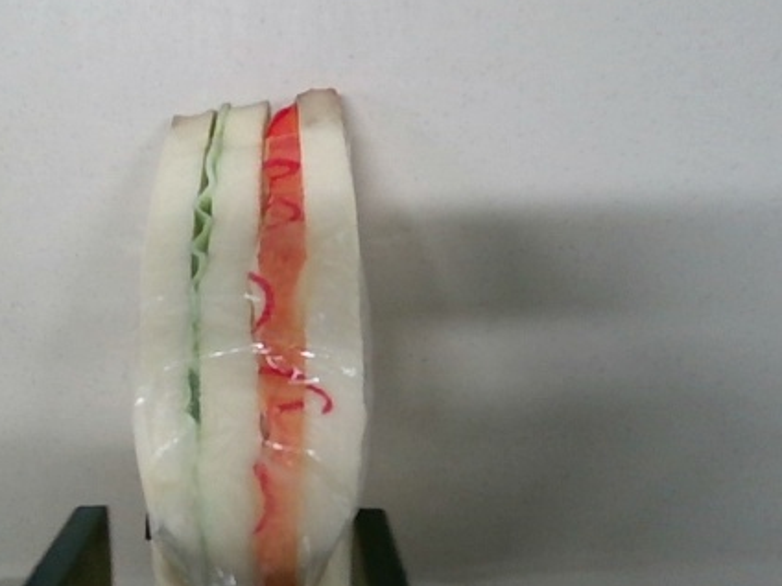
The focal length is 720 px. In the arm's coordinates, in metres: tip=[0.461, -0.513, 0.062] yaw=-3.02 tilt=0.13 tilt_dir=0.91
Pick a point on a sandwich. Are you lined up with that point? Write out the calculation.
Sandwich: pixel (251, 410)
Going straight down, the gripper lands at: (234, 538)
Offset right in the image ~ 0.006 m
Offset up in the image ~ 0.034 m
Image right, in the arm's axes = (cos(yaw), sin(yaw)) = (cos(-3.02), sin(-3.02)) = (-0.993, -0.121)
Image up, in the arm's axes = (-sin(yaw), cos(yaw)) = (0.121, -0.993)
Move = offset right * image right + offset up * image up = 0.006 * (-0.993, -0.121) + 0.034 * (0.121, -0.993) = (-0.002, -0.034) m
Goal = tip + move = (0.461, -0.513) + (-0.002, -0.034) = (0.459, -0.547) m
Distance to move = sqrt((-0.002)**2 + (-0.034)**2) = 0.034 m
Lined up (within 0.02 m)? 0.034 >= 0.02, so no
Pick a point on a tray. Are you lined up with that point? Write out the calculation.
Tray: pixel (615, 137)
Going straight down, the gripper lands at: (234, 538)
Offset right in the image ~ 0.095 m
Offset up in the image ~ 0.088 m
Image right, in the arm's axes = (cos(yaw), sin(yaw)) = (cos(-3.02), sin(-3.02)) = (-0.993, -0.121)
Image up, in the arm's axes = (-sin(yaw), cos(yaw)) = (0.121, -0.993)
Move = offset right * image right + offset up * image up = 0.095 * (-0.993, -0.121) + 0.088 * (0.121, -0.993) = (-0.084, -0.099) m
Goal = tip + move = (0.461, -0.513) + (-0.084, -0.099) = (0.377, -0.612) m
Distance to move = sqrt((-0.084)**2 + (-0.099)**2) = 0.130 m
Lined up (within 0.02 m)? 0.130 >= 0.02, so no
